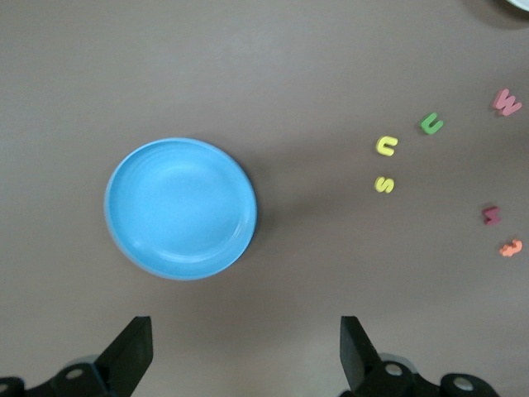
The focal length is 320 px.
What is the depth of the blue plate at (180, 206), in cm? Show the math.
Physical span ≈ 19.8 cm
Opposite edges: (105, 208), (256, 208)
Span in the image = 256 - 105 = 151 px
Distance = focal length × physical span / span in the image = 320 × 19.8 / 151 = 42.0 cm
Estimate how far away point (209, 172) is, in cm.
42.9
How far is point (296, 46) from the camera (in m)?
0.394
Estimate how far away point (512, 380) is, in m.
0.566
